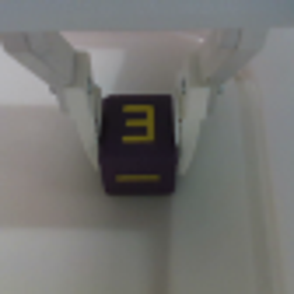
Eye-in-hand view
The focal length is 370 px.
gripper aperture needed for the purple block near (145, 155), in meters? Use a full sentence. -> The purple block near (145, 155) measures 0.034m across.
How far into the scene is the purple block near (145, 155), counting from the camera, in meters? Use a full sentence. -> The camera sees the purple block near (145, 155) at a depth of 0.167m.
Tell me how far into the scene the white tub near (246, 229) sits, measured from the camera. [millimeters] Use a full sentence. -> The range from the camera to the white tub near (246, 229) is 164mm.
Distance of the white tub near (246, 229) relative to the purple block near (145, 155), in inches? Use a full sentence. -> As the crow flies, the purple block near (145, 155) to the white tub near (246, 229) is 2.2in.
